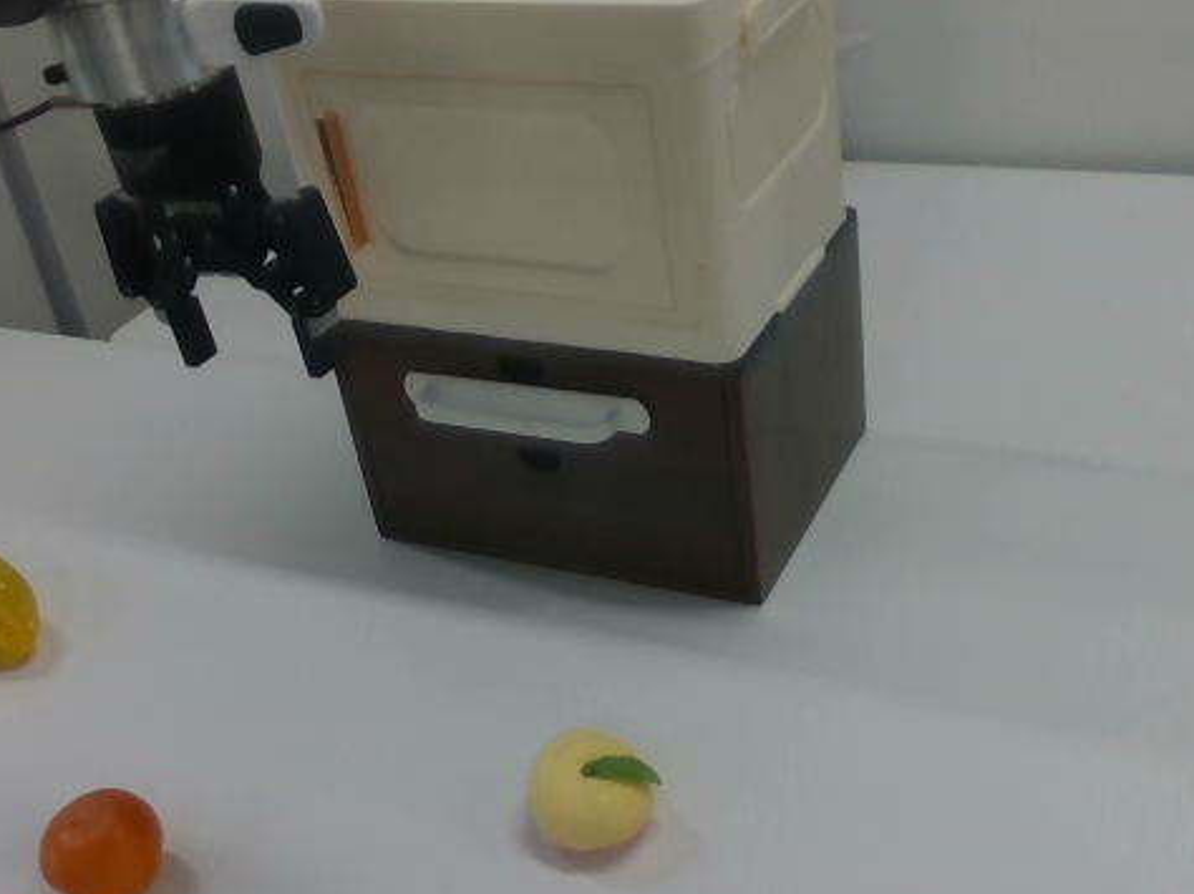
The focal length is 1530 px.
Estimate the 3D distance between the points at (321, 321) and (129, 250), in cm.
12.3
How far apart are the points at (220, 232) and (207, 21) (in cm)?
11.2
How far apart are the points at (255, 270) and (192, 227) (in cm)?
4.5
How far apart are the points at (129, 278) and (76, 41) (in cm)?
16.1
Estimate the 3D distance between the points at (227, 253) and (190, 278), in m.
0.07
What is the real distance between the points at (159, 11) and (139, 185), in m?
0.09
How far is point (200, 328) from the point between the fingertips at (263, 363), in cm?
4.7
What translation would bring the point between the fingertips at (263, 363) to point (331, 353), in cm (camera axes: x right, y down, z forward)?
4.5, -0.3, -3.2
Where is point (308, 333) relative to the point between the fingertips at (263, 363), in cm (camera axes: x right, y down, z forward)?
3.4, -1.3, -4.2
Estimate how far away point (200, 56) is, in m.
0.75
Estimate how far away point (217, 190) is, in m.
0.78
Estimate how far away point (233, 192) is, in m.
0.79
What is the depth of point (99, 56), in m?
0.74
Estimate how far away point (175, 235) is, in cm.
81.6
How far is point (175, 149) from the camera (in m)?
0.77
